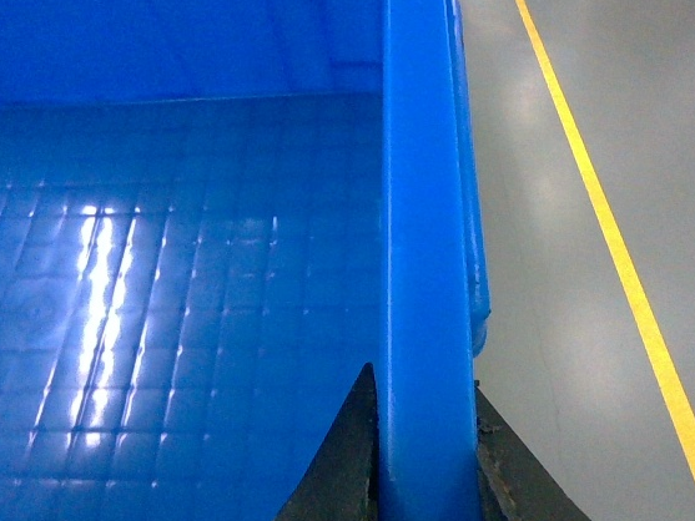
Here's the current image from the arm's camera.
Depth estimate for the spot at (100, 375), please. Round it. approximately 0.26 metres
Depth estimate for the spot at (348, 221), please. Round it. approximately 0.28 metres
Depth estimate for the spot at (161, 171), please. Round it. approximately 0.31 metres
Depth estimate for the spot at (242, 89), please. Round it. approximately 0.32 metres
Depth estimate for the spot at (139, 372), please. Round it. approximately 0.26 metres
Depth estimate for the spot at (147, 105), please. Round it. approximately 0.33 metres
